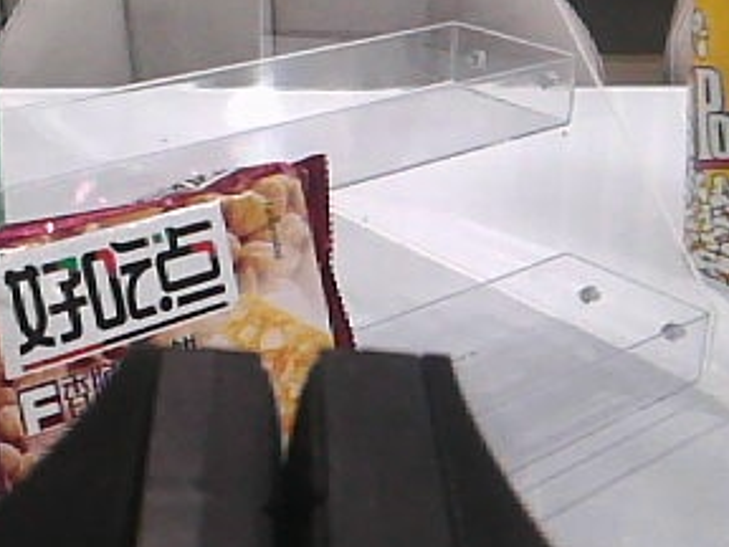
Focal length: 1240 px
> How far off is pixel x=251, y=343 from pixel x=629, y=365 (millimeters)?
225 mm.
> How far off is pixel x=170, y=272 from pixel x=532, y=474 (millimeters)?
180 mm.
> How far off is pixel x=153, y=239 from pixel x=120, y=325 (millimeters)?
28 mm.
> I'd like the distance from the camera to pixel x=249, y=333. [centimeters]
39.7 cm.
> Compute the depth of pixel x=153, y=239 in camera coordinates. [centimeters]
37.2 cm.
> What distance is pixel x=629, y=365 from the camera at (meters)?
0.563 m.
